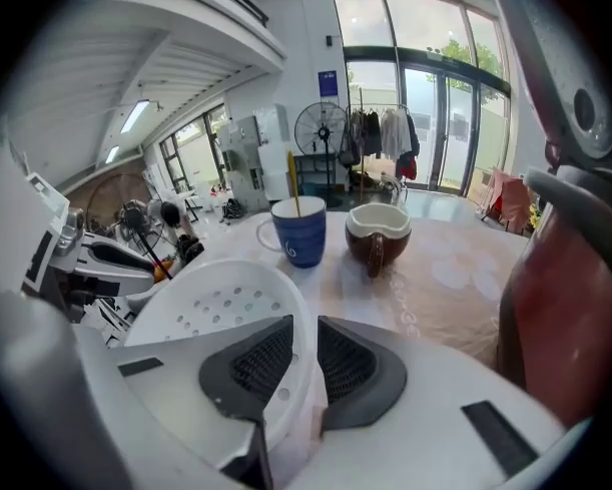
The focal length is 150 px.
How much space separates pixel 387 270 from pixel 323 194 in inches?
97.04

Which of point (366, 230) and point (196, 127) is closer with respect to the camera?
point (366, 230)

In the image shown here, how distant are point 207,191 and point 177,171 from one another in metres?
1.870

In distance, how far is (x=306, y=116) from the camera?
2168 mm

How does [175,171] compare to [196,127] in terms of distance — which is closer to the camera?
[196,127]

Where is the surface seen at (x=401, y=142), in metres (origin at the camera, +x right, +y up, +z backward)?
(1.445, 1.546, -1.816)

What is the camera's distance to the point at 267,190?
8.875 feet

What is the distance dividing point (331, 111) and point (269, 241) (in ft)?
9.381

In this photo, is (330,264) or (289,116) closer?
(330,264)

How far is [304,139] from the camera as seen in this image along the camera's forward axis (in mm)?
2406

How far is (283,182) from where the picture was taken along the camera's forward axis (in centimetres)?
253.4

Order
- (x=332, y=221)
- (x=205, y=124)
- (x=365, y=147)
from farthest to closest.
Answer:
(x=205, y=124), (x=365, y=147), (x=332, y=221)

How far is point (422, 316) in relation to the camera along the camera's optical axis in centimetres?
14.7

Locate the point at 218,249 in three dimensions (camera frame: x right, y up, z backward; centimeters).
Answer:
(-20.1, -0.9, -32.2)

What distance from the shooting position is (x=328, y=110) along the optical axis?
203.2cm

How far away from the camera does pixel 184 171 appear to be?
12.336 feet

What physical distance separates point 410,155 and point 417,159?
66.4cm

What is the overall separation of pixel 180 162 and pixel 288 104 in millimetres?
3937

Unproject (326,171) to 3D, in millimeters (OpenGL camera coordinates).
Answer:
(360, 1308, -2541)

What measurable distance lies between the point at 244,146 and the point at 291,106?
3.637 feet

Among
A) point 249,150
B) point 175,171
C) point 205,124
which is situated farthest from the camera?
point 175,171

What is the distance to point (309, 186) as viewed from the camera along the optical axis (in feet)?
7.987

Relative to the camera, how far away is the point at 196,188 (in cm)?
349.1
